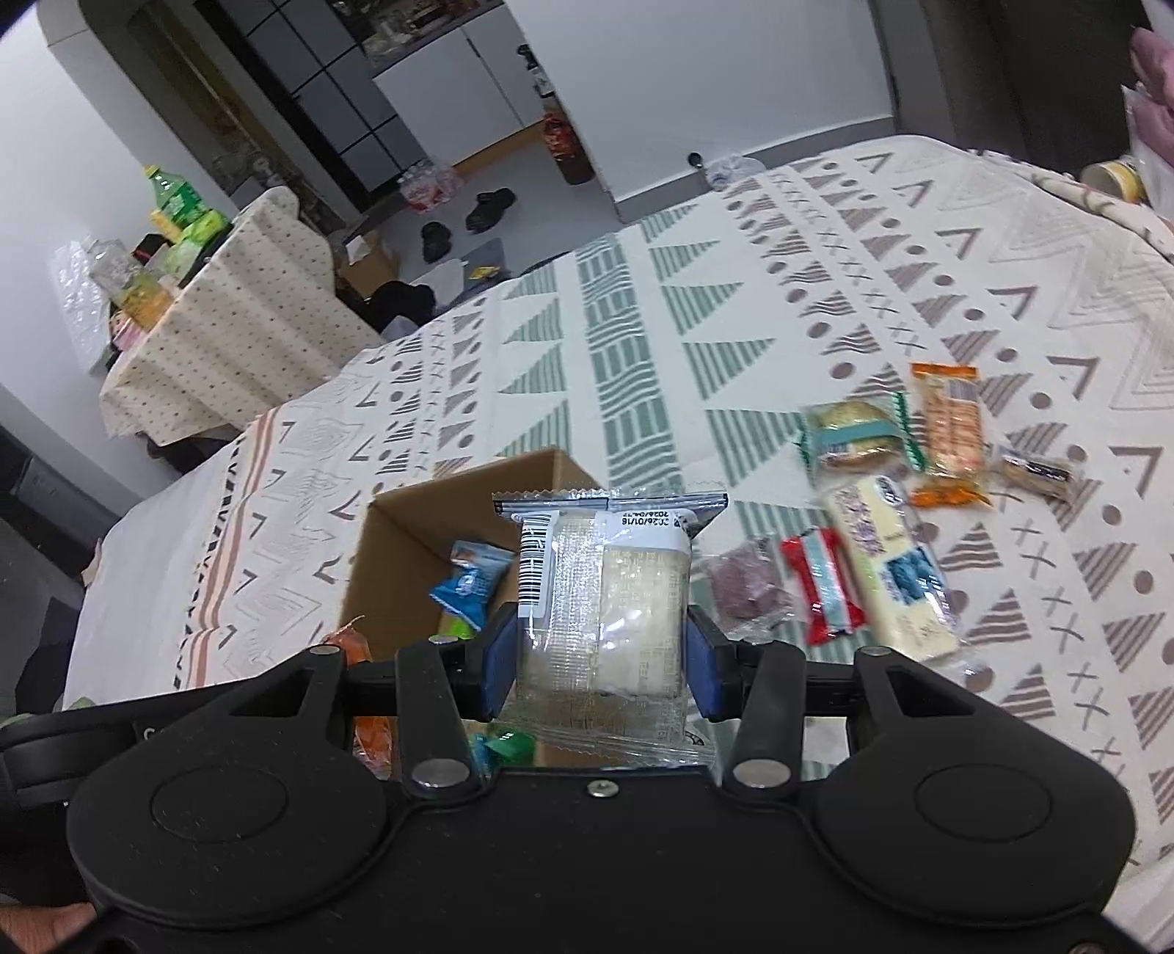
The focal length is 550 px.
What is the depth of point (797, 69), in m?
1.11
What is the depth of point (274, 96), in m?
2.12
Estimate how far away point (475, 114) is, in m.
2.13
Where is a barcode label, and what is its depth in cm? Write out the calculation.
Location: (536, 528)
Endpoints: (531, 617), (538, 513)
Apparent size = √((538 − 531)² + (617 − 513)²) = 104 px
Real size ≈ 2.8 cm
Distance from the camera = focal length × real size ÷ apparent size = 550 × 2.8 ÷ 104 = 14.8 cm
